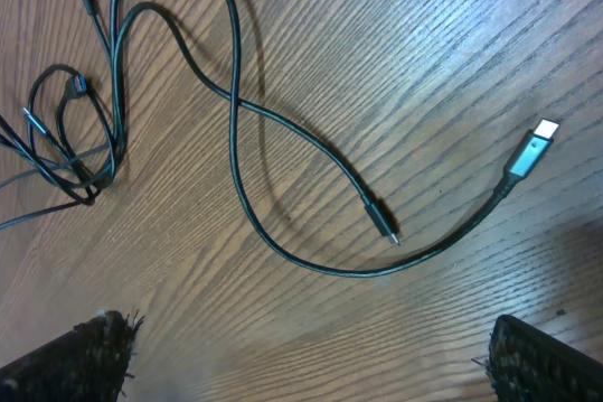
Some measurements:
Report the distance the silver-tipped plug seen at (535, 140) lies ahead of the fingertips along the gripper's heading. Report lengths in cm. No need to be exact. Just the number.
9
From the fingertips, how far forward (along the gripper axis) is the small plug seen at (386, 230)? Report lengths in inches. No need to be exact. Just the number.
5
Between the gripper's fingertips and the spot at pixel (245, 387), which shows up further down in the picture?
the spot at pixel (245, 387)
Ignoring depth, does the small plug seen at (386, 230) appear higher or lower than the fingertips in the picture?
higher
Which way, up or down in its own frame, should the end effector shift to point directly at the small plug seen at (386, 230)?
down
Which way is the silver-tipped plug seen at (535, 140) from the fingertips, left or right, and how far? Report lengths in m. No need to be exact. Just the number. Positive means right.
0.10
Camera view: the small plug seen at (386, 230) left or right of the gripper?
right
